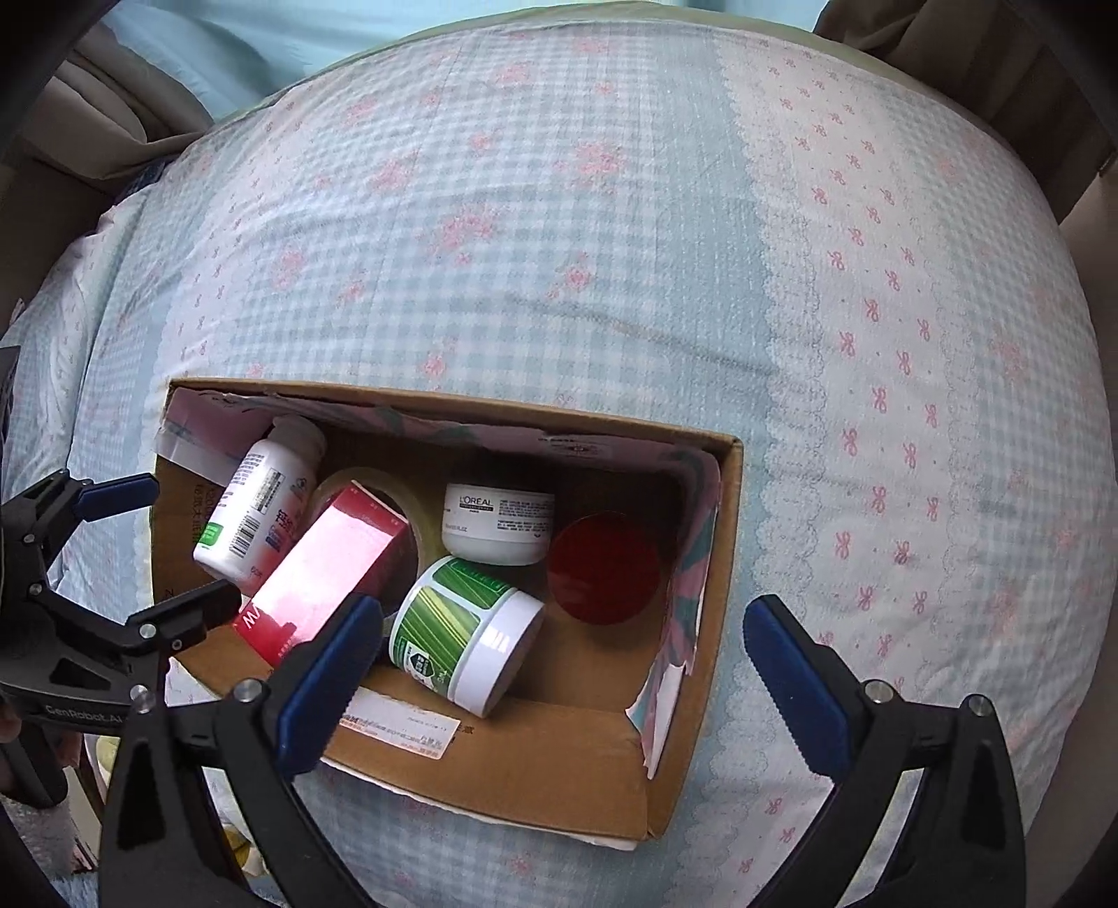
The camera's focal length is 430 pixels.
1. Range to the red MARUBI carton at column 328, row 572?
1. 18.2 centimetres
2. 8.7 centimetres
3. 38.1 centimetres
1
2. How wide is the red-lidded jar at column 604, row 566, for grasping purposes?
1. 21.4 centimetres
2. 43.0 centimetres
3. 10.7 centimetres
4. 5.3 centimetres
4
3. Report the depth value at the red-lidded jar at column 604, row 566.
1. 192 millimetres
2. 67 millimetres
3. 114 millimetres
1
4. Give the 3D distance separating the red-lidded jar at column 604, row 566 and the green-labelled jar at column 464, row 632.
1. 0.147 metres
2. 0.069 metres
2
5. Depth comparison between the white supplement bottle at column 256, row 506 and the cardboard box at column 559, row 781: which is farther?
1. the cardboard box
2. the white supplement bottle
2
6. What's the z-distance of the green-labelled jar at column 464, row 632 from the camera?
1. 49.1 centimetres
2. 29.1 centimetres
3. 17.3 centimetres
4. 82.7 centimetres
3
